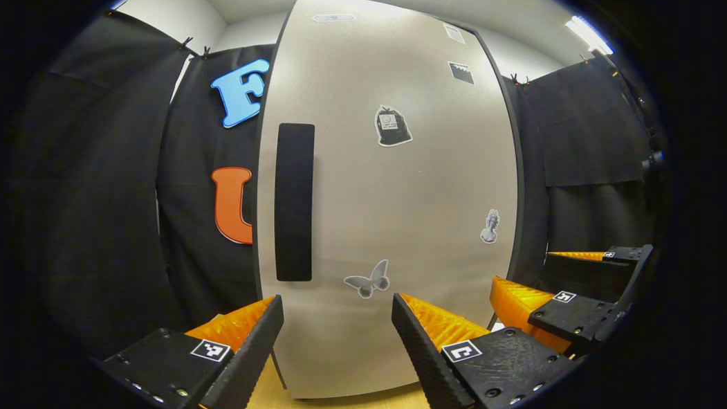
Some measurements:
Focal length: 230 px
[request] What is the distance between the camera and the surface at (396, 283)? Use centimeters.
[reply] 25.0 centimeters
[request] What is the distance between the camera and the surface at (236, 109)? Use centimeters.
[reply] 67.1 centimeters
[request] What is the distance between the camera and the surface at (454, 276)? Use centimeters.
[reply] 26.0 centimeters
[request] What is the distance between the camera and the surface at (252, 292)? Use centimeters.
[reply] 67.1 centimeters
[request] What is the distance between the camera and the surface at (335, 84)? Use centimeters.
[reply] 23.3 centimeters
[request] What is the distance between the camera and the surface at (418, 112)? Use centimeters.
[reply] 24.6 centimeters
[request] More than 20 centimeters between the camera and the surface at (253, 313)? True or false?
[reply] false
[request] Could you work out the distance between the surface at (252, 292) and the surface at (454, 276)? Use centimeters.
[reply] 70.7 centimeters
